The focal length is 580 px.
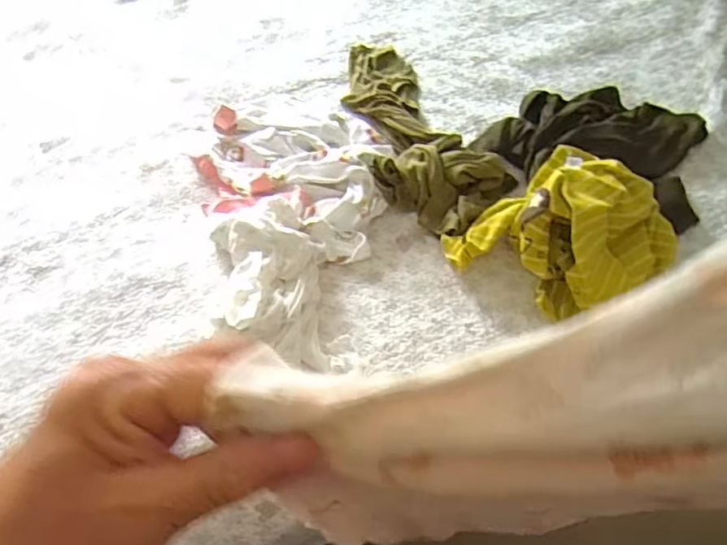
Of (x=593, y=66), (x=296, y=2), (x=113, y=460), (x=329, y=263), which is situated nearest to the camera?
(x=113, y=460)

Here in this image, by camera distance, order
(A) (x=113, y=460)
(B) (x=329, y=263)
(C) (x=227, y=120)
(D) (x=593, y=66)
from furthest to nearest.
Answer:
(D) (x=593, y=66) > (C) (x=227, y=120) > (B) (x=329, y=263) > (A) (x=113, y=460)

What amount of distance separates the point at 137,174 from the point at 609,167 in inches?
29.44

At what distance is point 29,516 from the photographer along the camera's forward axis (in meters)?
0.17

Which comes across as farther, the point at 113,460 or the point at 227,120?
the point at 227,120

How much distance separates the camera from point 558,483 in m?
0.18

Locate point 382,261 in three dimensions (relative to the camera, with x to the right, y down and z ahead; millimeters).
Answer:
(29, -17, 881)

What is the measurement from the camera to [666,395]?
0.525ft

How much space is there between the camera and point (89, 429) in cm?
17.2

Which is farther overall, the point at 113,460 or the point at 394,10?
the point at 394,10

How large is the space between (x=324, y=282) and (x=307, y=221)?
0.316ft

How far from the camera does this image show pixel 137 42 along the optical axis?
1.17 m

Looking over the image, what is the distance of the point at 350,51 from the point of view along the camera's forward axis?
114.1cm

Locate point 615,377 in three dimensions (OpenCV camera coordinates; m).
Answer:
(0.071, 0.030, 0.164)

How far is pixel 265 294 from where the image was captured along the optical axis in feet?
2.58

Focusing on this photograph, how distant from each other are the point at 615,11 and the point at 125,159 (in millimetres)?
1010

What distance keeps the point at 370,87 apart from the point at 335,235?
333 mm

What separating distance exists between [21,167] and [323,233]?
0.55 metres

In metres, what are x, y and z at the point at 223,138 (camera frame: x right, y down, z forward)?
(-0.243, -0.232, 1.007)

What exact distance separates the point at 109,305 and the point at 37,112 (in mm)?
477

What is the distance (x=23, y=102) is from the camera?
43.44 inches

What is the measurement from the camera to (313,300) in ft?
2.68

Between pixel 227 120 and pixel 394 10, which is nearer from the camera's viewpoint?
pixel 227 120
